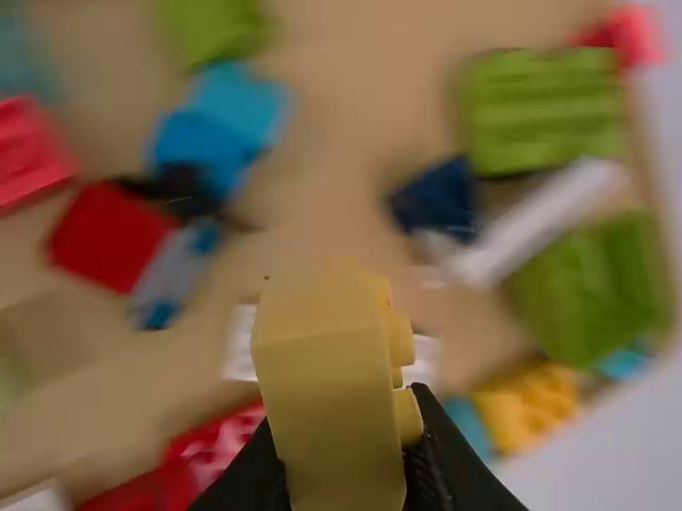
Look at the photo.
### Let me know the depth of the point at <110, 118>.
168 millimetres or so.

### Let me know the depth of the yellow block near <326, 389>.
60 millimetres or so.

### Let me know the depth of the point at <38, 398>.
162 millimetres or so.

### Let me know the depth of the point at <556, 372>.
220 millimetres or so.

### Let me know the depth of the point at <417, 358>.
206 millimetres or so.

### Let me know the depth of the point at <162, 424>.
176 millimetres or so.

